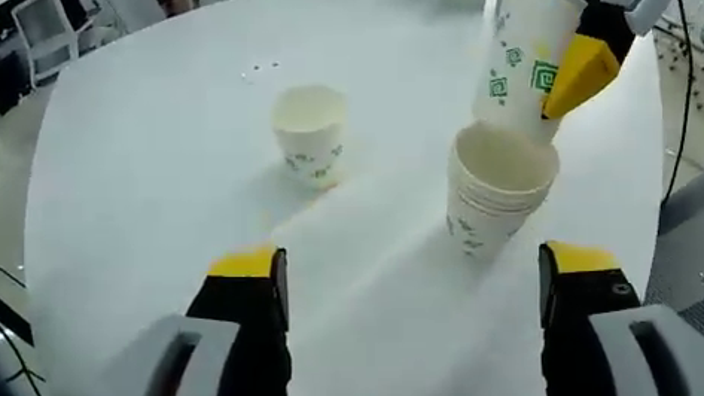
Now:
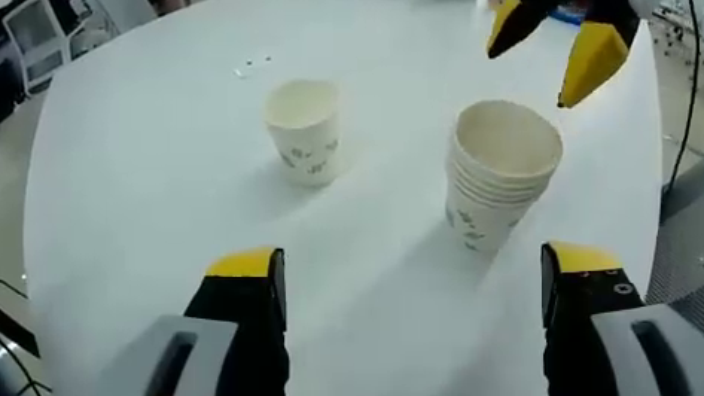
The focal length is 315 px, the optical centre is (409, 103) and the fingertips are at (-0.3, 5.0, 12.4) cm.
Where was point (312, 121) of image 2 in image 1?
[317, 127]
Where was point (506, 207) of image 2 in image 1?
[505, 216]
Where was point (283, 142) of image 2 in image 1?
[288, 146]
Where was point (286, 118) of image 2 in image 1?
[292, 123]
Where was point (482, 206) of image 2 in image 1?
[482, 214]
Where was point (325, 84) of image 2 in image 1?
[331, 91]
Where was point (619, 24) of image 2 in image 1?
[612, 40]
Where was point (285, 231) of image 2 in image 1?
[287, 232]
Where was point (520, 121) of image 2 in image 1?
[519, 133]
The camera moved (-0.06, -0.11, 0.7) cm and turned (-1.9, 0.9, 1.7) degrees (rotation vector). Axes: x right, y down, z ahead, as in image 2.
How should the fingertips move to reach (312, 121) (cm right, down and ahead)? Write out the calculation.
Match in image 1: (317, 127)
Lens distortion: small
Without the rotation = (317, 127) rotated by (1.9, -0.9, -1.7) degrees = (312, 119)
Disparity in y = 119 - 121 = -2 px, too small to triangulate
Depth ≈ 24.1 cm
Right of the camera ≈ -7.7 cm
Down from the camera ≈ 1.4 cm
From the fingertips = (right, down, depth) - fingertips = (-7.7, 1.4, 24.1) - (-0.3, 5.0, 12.4) = (-7.4, -3.6, 11.7) cm
Would closing now pinch that exact spot? no
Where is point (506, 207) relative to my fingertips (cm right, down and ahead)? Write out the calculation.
Match in image 1: (505, 216)
Lens distortion: small
Without the rotation = (505, 216) rotated by (1.9, -0.9, -1.7) degrees = (502, 201)
Disparity in y = 201 - 207 = -6 px, too small to triangulate
Depth ≈ 17.7 cm
Right of the camera ≈ 5.9 cm
Down from the camera ≈ 6.3 cm
From the fingertips = (right, down, depth) - fingertips = (5.9, 6.3, 17.7) - (-0.3, 5.0, 12.4) = (6.2, 1.3, 5.3) cm
Would closing now pinch that exact spot? no
